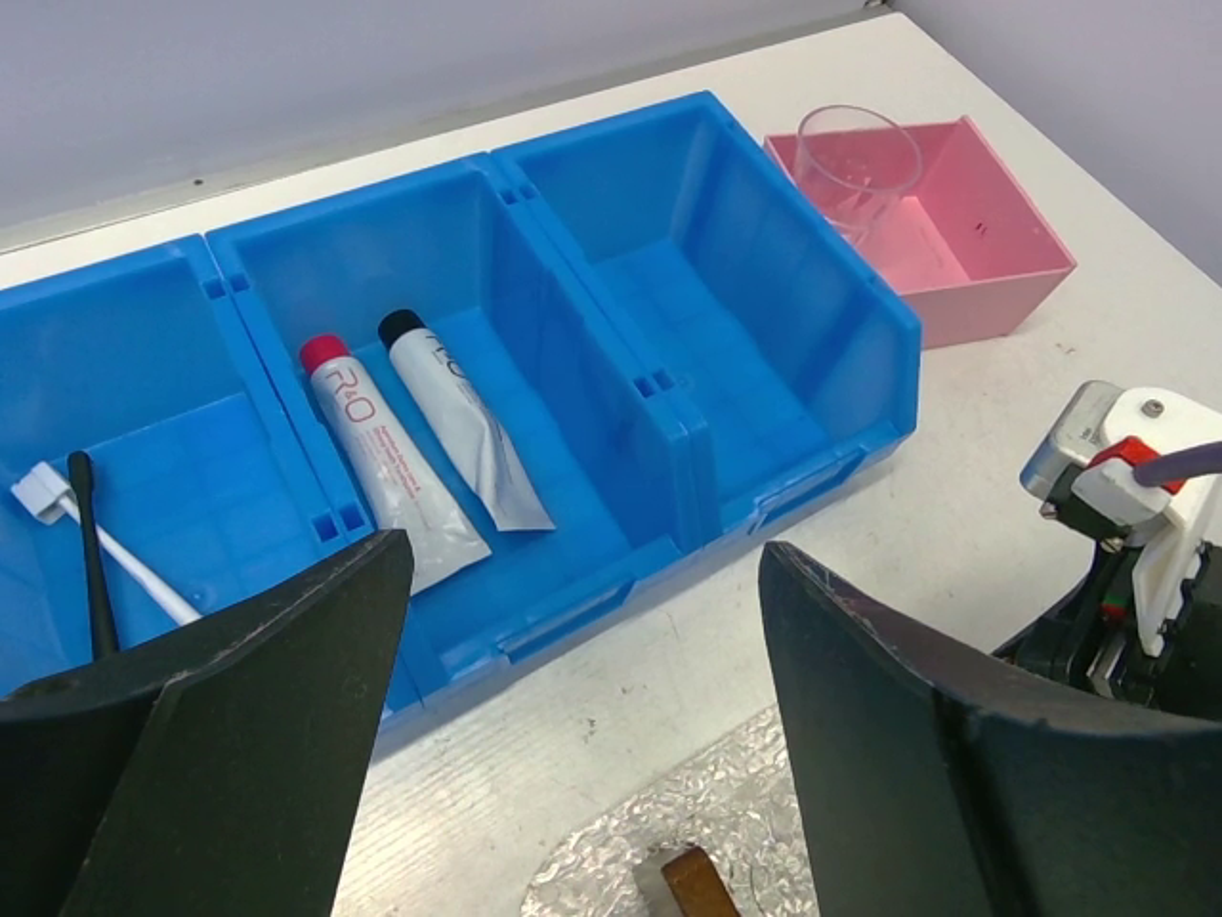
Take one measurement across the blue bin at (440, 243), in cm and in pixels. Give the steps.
Actual span ≈ 24.4 cm
Opposite edges: (375, 186), (579, 624)
Span in the image = √((579 − 375)² + (624 − 186)²) = 483 px
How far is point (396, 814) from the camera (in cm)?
34.8
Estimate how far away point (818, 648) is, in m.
0.108
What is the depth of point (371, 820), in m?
0.346
